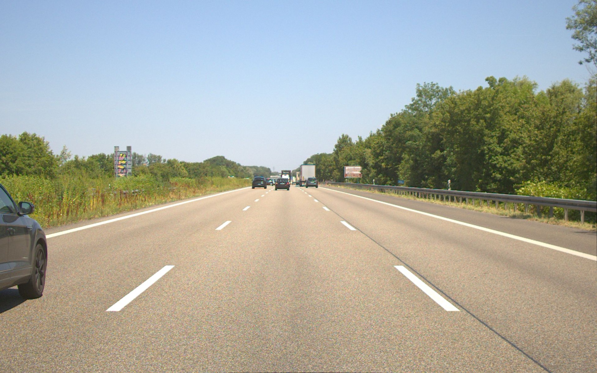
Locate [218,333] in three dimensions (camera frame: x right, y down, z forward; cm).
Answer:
(-76, 146, 1036)

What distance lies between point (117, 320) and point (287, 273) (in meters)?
5.87

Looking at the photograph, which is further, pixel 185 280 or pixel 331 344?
pixel 185 280

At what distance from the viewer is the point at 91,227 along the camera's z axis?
30673 millimetres

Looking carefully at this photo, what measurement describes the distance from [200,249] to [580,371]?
47.7 feet

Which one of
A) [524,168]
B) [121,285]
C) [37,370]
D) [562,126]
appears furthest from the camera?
[524,168]

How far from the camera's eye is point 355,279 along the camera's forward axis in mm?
15883

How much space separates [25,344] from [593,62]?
100.0 ft

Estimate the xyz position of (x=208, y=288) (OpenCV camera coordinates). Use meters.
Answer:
(-1.19, 1.43, 14.52)

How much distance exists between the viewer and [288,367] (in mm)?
8529

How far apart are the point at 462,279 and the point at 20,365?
28.6ft

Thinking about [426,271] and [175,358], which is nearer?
[175,358]

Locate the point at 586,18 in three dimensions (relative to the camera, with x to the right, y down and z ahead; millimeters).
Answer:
(10106, -5683, 37148)

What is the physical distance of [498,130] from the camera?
68446 mm

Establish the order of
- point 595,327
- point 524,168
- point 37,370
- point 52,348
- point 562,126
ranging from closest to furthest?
1. point 37,370
2. point 52,348
3. point 595,327
4. point 562,126
5. point 524,168

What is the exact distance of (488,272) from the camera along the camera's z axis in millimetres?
17315

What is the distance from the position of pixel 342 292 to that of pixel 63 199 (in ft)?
76.1

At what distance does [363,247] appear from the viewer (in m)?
22.7

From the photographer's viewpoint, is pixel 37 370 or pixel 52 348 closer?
pixel 37 370

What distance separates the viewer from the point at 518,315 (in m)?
12.0

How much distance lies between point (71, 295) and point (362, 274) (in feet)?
16.2

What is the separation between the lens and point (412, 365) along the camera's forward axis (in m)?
8.69

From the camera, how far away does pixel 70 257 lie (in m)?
19.6
